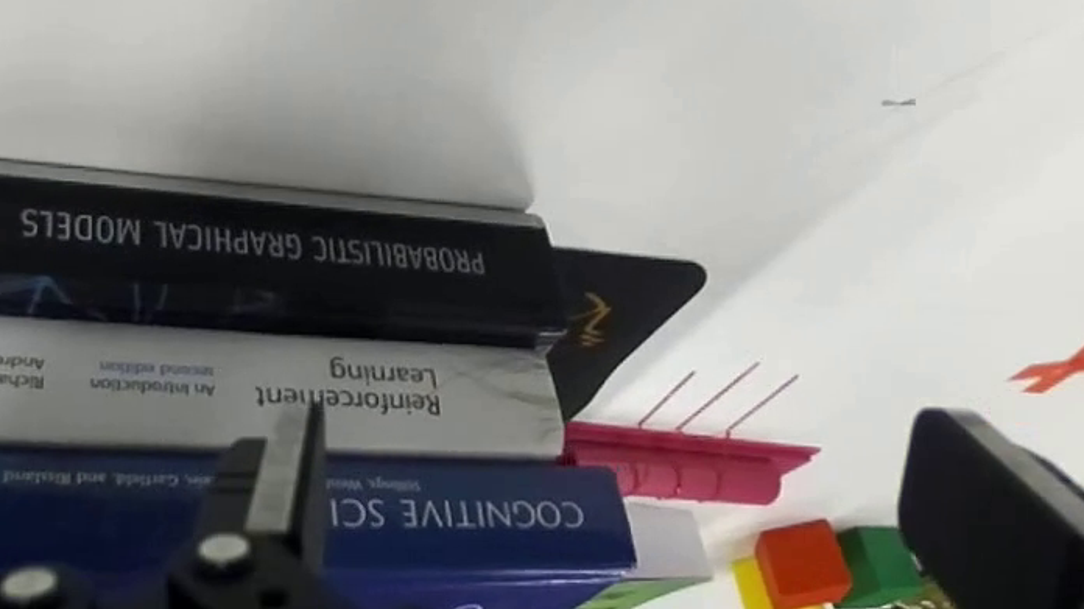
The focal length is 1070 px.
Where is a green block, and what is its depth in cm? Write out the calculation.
Location: (871, 545)
Edge pixels: (880, 527), (880, 605)
Size in the image = 605 - 527 = 78 px
Physical size: about 5.8 cm
Depth = focal length * physical size / size in the image = 1070 * 5.8 / 78 = 79.6 cm
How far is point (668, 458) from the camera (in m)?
0.581
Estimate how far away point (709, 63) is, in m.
0.324
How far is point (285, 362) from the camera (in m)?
0.319
